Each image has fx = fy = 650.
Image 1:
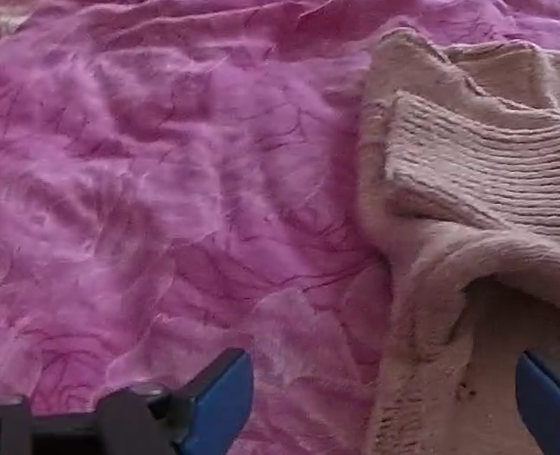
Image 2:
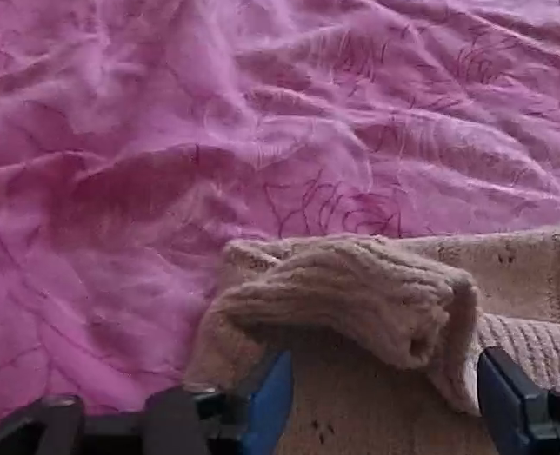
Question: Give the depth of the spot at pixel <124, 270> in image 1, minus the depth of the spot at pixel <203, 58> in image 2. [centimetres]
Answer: -6.3 centimeters.

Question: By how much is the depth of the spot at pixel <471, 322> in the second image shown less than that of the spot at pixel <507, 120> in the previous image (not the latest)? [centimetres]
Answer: 8.8 centimeters.

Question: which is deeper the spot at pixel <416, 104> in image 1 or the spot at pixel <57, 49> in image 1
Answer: The spot at pixel <57, 49> in image 1.

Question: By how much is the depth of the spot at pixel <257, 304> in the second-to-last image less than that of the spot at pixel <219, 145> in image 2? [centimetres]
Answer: 5.0 centimeters.

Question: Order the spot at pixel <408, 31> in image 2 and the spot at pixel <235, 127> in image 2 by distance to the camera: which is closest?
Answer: The spot at pixel <235, 127> in image 2.

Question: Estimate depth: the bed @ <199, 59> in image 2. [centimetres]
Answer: About 30.1 centimeters.

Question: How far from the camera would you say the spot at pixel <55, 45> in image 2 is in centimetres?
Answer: About 32.5 centimeters.

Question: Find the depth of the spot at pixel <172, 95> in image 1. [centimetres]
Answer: About 30.5 centimeters.

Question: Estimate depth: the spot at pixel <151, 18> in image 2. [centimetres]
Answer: About 34.3 centimeters.

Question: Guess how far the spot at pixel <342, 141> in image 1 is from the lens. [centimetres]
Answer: About 27.5 centimeters.

